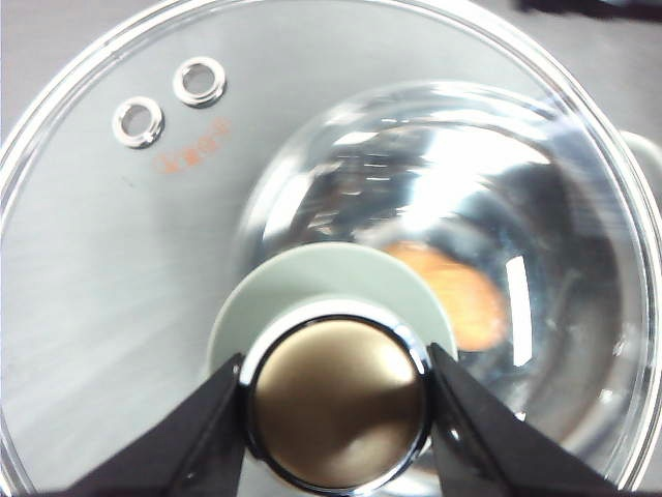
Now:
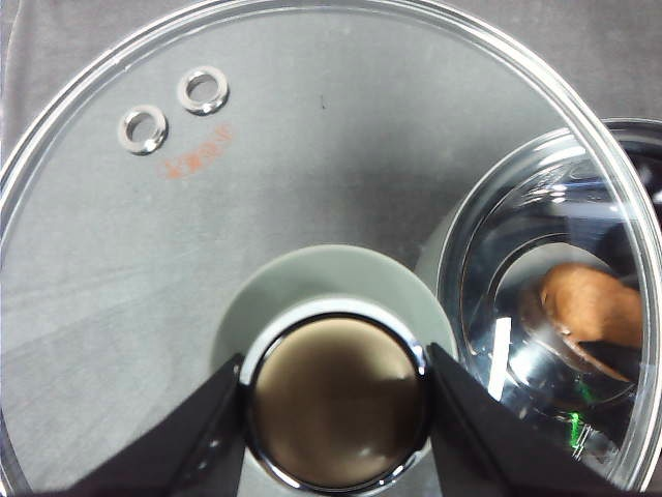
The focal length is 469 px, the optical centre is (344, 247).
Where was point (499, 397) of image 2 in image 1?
hidden
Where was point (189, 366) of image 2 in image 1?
[61, 444]
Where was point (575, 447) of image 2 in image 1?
hidden
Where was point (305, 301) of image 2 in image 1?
moved
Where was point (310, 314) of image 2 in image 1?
moved
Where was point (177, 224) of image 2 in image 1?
[13, 295]
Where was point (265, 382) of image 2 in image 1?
moved
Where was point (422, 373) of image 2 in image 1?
on the gripper
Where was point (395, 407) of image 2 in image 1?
on the gripper
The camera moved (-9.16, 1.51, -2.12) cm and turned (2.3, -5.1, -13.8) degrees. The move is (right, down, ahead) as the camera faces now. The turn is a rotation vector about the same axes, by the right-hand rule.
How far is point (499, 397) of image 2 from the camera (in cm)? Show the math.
Same point in image 1: hidden, so can't triangulate
Depth by eye ~ 34.0 cm
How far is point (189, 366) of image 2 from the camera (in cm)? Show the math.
Same point in image 1: (61, 444)
Lens distortion: small
Corrected for the turn = (61, 444) rotated by (-2.3, 5.1, 13.8) degrees = (73, 389)
Disparity in x = 73 - 189 = -116 px
Pixels from centre = 73 - 344 = -271 px
Depth = (focal length * move right - pixels from centre * move ahead) / disparity = (469 * (-9.16) - (-271) * (-2.12)) / (-116) = (-4296.04 - 574.52) / (-116) = -4870.56 / (-116) = 42.0 cm
